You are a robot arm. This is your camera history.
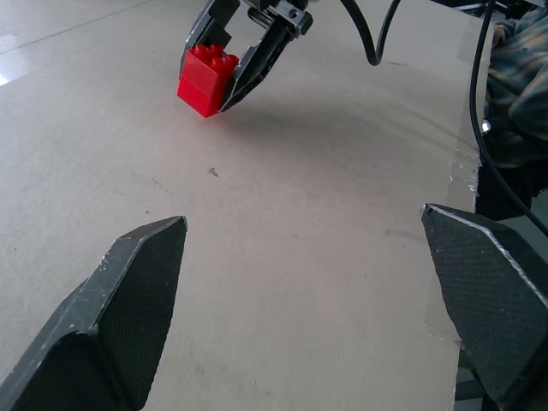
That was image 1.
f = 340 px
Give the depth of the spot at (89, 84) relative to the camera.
27.3 cm.
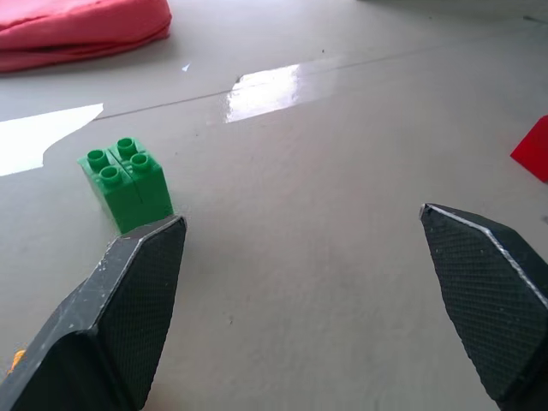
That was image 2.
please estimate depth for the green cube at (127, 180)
16.4 cm.
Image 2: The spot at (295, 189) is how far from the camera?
22.4 cm.
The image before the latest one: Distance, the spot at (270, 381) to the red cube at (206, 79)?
20.0 cm.
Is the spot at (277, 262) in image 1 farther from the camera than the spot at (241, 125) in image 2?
No.
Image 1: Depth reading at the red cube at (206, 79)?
24.3 cm.
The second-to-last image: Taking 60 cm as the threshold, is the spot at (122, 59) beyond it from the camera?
No.
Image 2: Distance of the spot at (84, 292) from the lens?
6.1 cm.
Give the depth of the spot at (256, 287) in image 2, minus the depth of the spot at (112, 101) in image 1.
-9.0 cm.
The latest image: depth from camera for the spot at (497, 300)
6.8 cm.
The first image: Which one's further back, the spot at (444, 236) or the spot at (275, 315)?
The spot at (275, 315).
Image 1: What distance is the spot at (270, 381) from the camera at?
15.2 cm.
